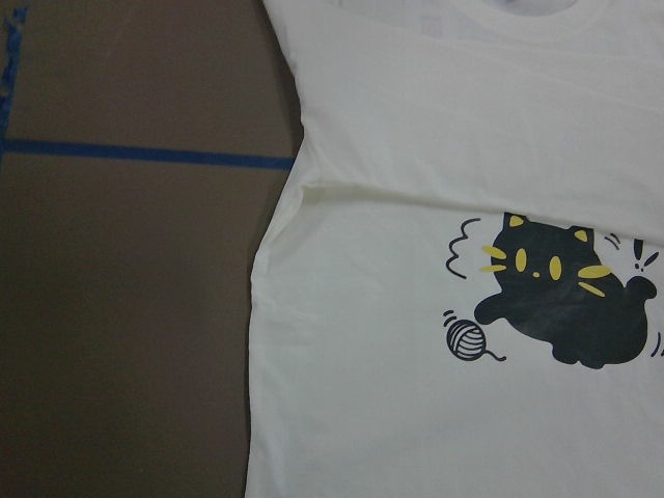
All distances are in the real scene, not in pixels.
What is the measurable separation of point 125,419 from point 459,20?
0.413 meters

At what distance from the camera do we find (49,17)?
1.167 feet

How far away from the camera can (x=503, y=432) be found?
34.5cm

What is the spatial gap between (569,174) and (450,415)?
0.734ft

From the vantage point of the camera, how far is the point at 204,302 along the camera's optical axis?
13.00 inches

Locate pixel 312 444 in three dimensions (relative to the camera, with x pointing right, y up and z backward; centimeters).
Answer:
(-1.3, -12.9, -32.2)

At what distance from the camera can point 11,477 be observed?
0.936 ft

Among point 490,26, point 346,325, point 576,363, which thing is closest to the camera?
point 346,325

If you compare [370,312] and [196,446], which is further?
[370,312]

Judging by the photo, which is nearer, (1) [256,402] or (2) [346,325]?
(1) [256,402]

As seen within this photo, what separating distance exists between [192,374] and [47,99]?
0.721 ft

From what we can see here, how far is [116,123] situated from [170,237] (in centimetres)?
9.3

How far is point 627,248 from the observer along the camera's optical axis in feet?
1.319

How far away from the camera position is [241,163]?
0.358 meters

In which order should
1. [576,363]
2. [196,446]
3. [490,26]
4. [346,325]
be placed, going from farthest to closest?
1. [490,26]
2. [576,363]
3. [346,325]
4. [196,446]

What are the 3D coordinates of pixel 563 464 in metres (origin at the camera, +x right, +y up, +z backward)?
(0.168, -0.154, -0.348)

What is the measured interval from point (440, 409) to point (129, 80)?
32.9 cm

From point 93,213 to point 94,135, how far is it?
0.058 meters

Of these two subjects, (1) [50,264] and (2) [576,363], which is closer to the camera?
(1) [50,264]

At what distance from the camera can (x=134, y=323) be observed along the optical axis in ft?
1.045

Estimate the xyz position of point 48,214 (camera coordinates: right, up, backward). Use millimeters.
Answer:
(-191, 25, -323)

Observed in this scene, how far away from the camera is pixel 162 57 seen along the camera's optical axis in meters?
0.365

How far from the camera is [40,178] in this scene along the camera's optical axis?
32.8 cm
